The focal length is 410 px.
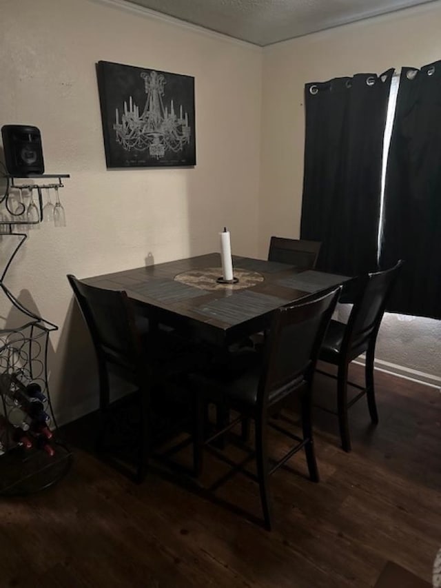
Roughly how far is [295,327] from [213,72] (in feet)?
6.79

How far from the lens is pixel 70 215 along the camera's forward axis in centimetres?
219

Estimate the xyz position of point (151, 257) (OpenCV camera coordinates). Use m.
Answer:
(-0.44, -0.23, 2.65)

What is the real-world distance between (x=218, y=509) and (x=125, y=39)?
2.42 m

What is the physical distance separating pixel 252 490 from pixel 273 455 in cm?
26

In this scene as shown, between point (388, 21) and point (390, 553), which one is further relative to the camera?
point (388, 21)

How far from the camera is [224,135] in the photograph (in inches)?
117

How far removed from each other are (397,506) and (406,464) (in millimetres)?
299

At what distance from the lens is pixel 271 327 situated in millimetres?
1425

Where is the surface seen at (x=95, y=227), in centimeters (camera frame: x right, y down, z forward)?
(-70, -37, 232)

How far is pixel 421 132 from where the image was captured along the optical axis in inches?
94.6

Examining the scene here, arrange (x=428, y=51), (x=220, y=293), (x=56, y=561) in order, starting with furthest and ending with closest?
(x=428, y=51) → (x=220, y=293) → (x=56, y=561)

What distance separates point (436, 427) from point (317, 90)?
227 centimetres

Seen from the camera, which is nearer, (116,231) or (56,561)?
(56,561)

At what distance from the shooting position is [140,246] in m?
2.57

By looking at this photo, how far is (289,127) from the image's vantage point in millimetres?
3078

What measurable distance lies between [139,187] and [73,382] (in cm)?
121

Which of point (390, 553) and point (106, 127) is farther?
point (106, 127)

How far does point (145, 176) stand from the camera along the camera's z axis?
2500 mm

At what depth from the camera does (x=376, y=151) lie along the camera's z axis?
8.56 feet

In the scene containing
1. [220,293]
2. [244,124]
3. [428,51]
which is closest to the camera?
[220,293]

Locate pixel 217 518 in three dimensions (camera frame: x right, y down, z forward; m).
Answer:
(-0.01, 0.93, 1.71)

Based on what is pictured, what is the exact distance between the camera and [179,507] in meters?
1.76
